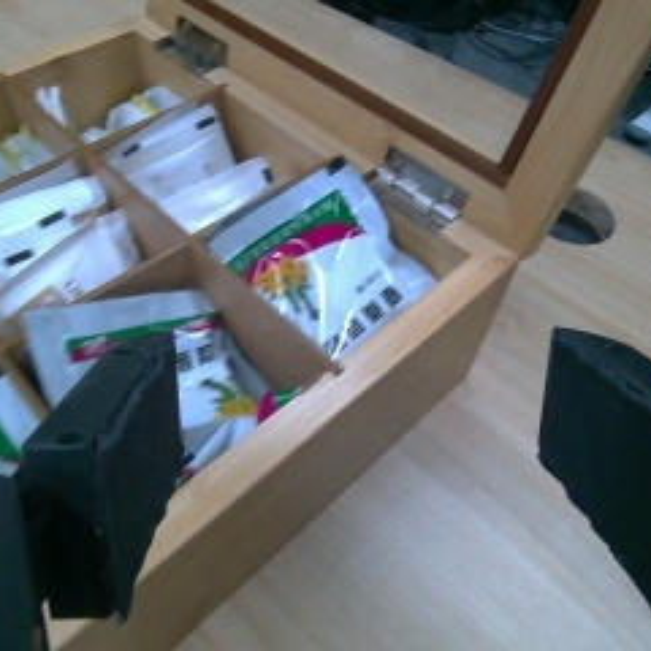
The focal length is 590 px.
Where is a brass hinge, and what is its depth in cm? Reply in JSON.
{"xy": [410, 183], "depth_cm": 22.3}
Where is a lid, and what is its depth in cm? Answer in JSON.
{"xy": [514, 147], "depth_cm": 19.5}
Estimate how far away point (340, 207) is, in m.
0.225
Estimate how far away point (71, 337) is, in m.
0.171
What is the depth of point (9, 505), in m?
0.061
